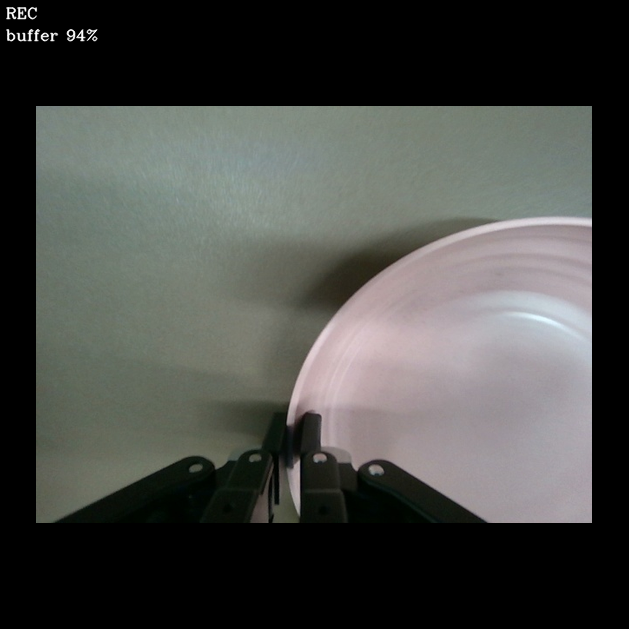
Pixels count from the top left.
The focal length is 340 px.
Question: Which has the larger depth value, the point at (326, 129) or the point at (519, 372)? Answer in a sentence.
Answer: Of the point at (326, 129) and the point at (519, 372), the one with the larger depth is the point at (519, 372).

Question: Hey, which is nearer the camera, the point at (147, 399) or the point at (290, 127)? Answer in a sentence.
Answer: Looking at the point at (147, 399) and the point at (290, 127), the camera sits closer to the point at (290, 127).

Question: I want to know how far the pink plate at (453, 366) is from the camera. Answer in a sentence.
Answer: The camera depth at the pink plate at (453, 366) is 16.0 cm.

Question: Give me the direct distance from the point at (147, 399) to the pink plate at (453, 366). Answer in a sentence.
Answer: The vector from the point at (147, 399) to the pink plate at (453, 366) has a length of 15.2 cm.

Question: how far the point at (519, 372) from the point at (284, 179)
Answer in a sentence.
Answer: Between the point at (519, 372) and the point at (284, 179), the distance is 13.9 cm.

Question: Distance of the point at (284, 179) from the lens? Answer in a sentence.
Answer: Along the camera's viewing axis, the point at (284, 179) is 14.2 cm out.

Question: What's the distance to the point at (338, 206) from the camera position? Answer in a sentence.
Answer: Relative to the camera, the point at (338, 206) sits at a depth of 14.4 cm.

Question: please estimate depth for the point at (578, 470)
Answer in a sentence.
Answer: The camera's distance to the point at (578, 470) comes out to 16.7 cm.

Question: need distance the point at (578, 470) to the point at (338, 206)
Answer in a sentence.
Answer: Measured point to point, the point at (578, 470) and the point at (338, 206) are 17.5 cm apart.

